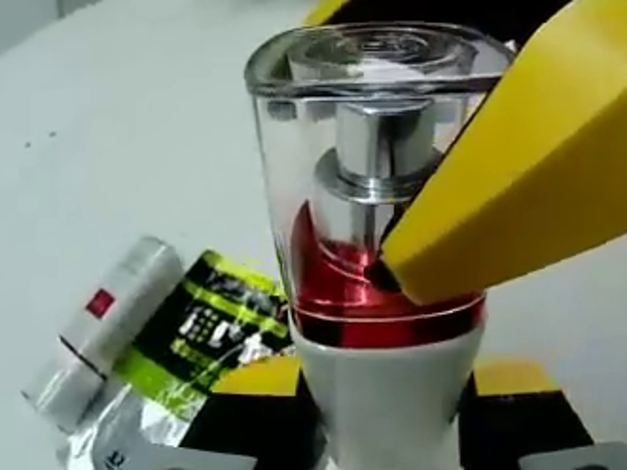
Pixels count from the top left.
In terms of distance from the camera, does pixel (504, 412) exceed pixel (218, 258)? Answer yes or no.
no
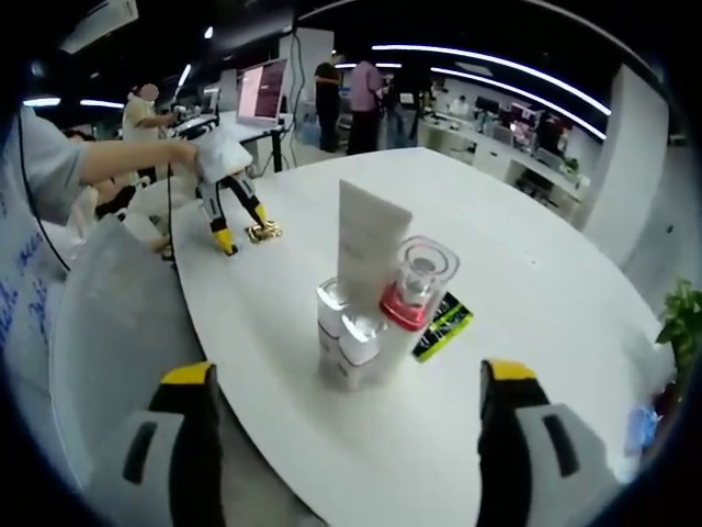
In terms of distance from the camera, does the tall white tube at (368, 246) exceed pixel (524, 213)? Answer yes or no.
no
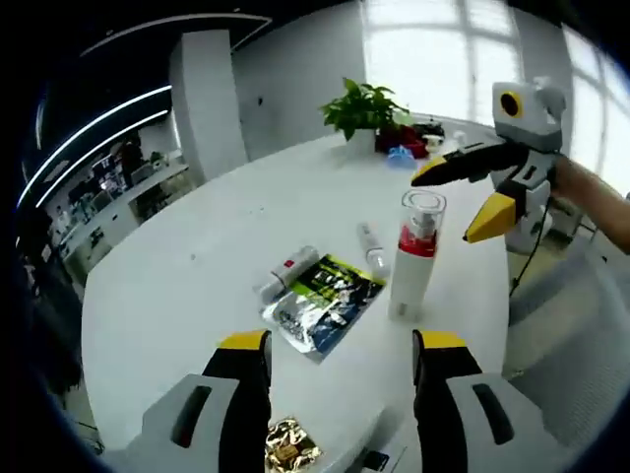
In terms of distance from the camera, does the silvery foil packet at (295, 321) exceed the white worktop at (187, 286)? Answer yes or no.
no
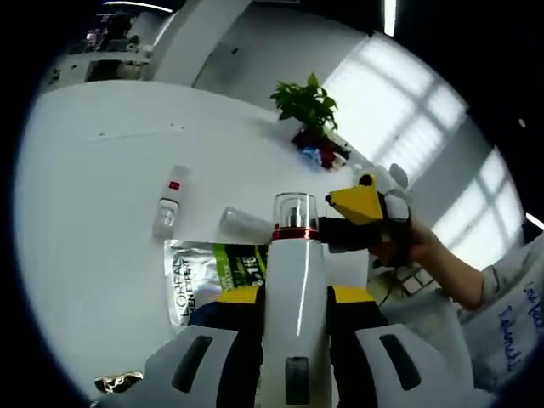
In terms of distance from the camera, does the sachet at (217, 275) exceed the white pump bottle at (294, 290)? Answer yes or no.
yes
